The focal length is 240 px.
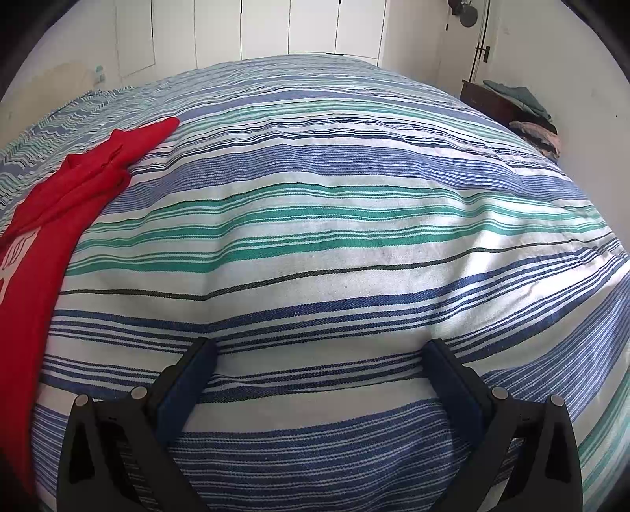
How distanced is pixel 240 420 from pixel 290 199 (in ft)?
0.377

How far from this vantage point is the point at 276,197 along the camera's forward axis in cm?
13.7

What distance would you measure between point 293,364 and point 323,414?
22mm

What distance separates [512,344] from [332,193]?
132 millimetres

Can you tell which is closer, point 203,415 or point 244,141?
point 203,415

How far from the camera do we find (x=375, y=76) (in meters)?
0.508

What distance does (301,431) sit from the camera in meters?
0.067

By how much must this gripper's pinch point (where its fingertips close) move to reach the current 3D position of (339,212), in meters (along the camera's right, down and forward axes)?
(0.011, -0.069, 0.002)

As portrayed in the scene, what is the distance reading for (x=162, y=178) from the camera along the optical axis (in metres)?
0.160

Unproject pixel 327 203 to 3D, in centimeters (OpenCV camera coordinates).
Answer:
(0.6, -3.9, 13.6)

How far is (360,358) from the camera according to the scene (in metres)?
0.087

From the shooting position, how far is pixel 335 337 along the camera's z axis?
90 mm

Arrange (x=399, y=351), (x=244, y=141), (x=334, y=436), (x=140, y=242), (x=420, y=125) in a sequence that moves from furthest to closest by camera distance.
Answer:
(x=420, y=125) → (x=244, y=141) → (x=140, y=242) → (x=399, y=351) → (x=334, y=436)

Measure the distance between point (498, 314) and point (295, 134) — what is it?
0.210 metres

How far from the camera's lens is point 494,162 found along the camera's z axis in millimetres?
216

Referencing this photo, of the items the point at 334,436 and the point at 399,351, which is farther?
the point at 399,351

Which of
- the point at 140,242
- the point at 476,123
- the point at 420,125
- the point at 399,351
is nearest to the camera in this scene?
the point at 399,351

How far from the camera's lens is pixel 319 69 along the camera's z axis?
0.525 m

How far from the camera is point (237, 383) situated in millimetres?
80

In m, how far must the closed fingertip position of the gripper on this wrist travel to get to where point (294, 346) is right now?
0.043

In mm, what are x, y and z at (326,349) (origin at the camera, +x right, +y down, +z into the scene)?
(4, 29, 88)

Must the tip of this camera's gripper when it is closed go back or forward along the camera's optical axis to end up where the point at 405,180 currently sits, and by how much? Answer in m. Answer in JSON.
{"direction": "forward", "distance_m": 0.031}

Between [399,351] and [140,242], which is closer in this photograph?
[399,351]

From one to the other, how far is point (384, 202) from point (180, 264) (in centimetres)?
11.9

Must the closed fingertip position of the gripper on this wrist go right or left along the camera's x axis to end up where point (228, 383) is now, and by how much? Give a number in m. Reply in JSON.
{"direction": "left", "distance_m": 0.034}

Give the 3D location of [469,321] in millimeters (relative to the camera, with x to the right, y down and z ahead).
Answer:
(71, 23, 95)

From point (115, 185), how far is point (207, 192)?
0.383 ft
